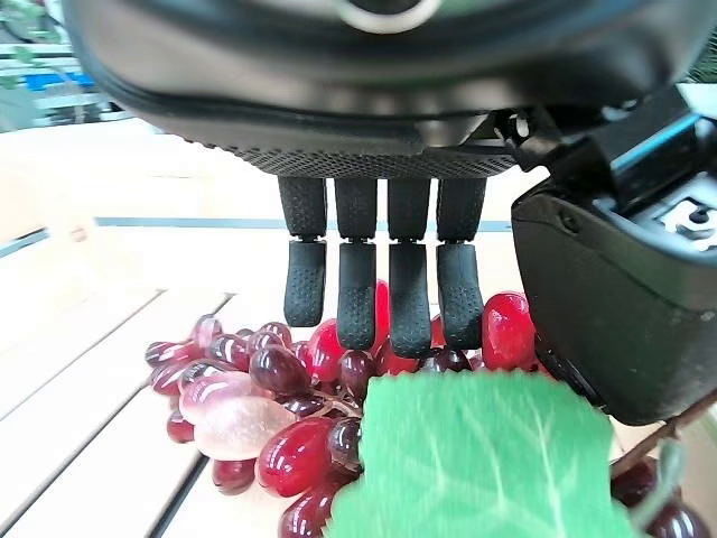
Query: which one closer to camera, point <506, 66> or point <17, 325>?
A) point <17, 325>
B) point <506, 66>
Result: B)
Query: Camera distance of point <175, 470>?
A) 10.2 cm
B) 26.5 cm
C) 16.4 cm
Result: C)
Query: Point <655, 79> and point <440, 510>: which of them is farther from the lens?
A) point <440, 510>
B) point <655, 79>
Result: A)
Query: Who is nearer to the camera, point <217, 156> or point <329, 495>?
A) point <217, 156>
B) point <329, 495>
Result: B)
